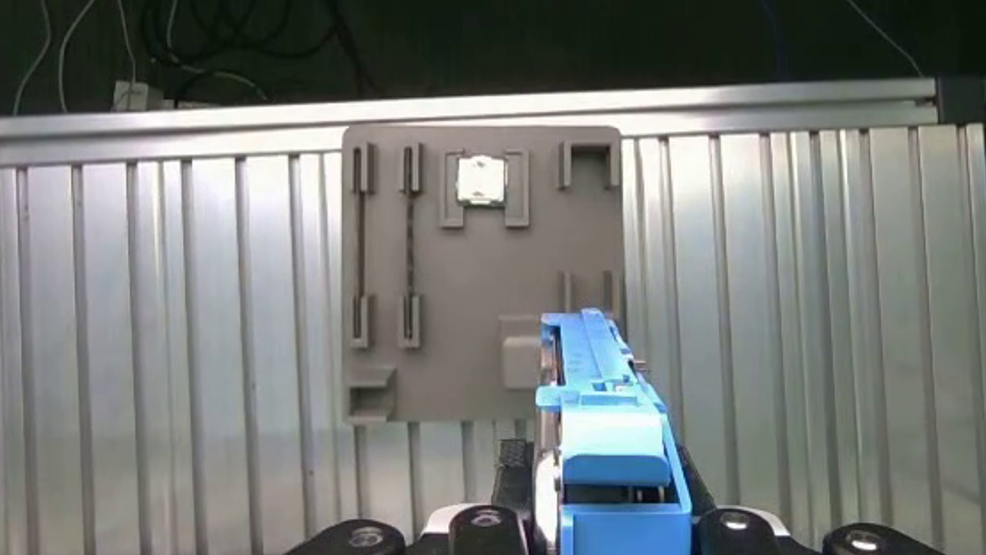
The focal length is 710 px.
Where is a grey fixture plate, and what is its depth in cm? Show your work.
Pixel: (483, 228)
Edge pixels: (483, 127), (483, 417)
Span in pixels = 417 - 127 = 290 px
Actual span ≈ 21.4 cm
Depth = focal length * actual span / span in pixels = 710 * 21.4 / 290 = 52.4 cm
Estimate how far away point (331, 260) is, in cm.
52.6
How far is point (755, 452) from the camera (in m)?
0.534
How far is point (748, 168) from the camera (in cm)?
54.5
